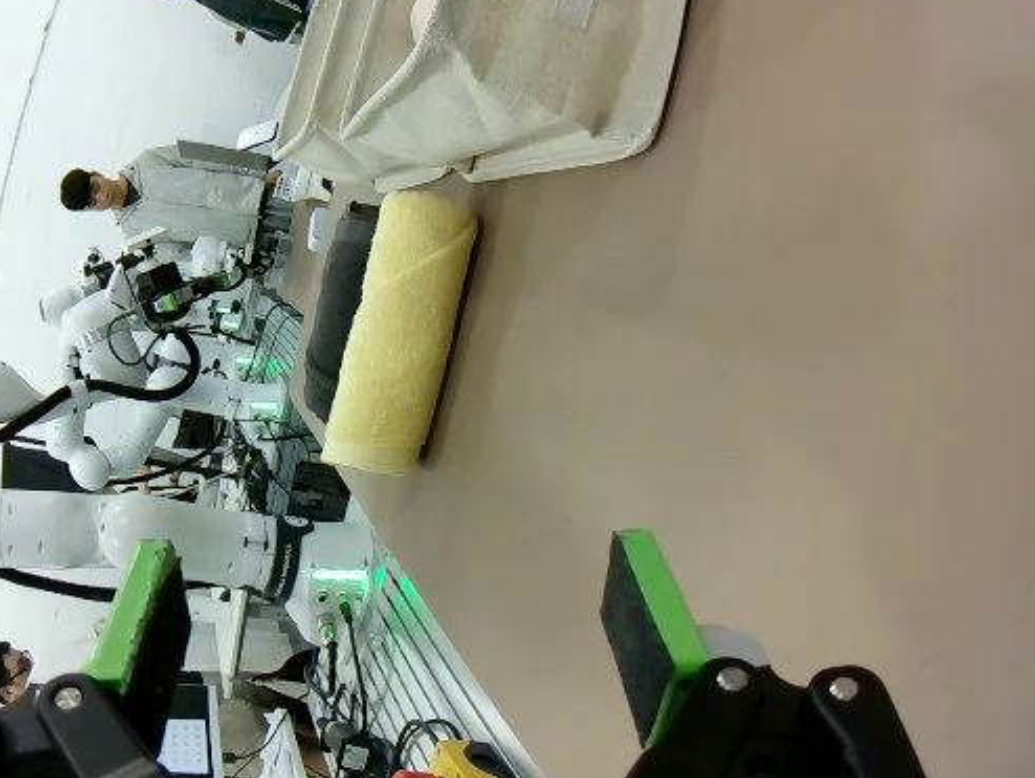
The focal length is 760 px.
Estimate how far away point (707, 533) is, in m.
0.286
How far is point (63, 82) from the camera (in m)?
4.064
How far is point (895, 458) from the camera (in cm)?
20.7
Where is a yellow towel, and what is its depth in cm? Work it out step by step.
Pixel: (397, 349)
Opposite edges: (367, 471), (436, 195)
Size in the image = sqrt((436 - 367)^2 + (471 - 195)^2) = 284 px
Real size ≈ 21.2 cm
Depth = focal length * real size / size in the image = 760 * 21.2 / 284 = 56.7 cm
